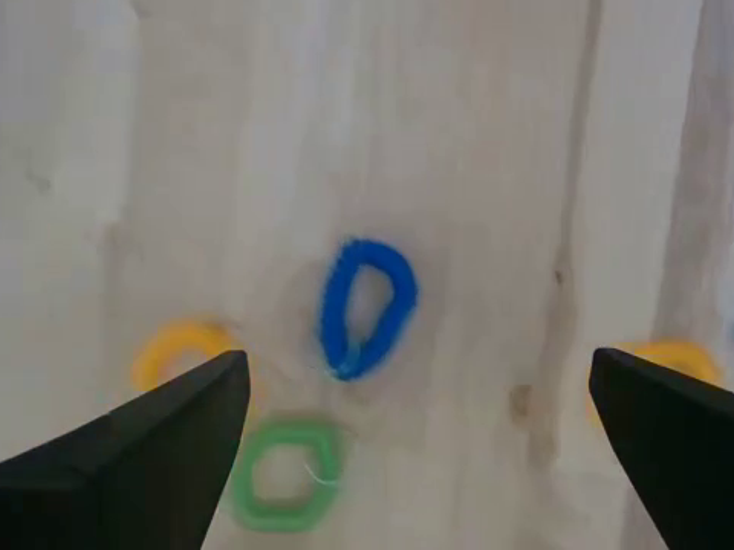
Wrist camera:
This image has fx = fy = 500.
| the blue keychain at [366, 306] range from camera | 21 cm |
| depth reading for the spot at [12, 401] | 21 cm |
| sensor-to-spot at [505, 460] distance | 21 cm |
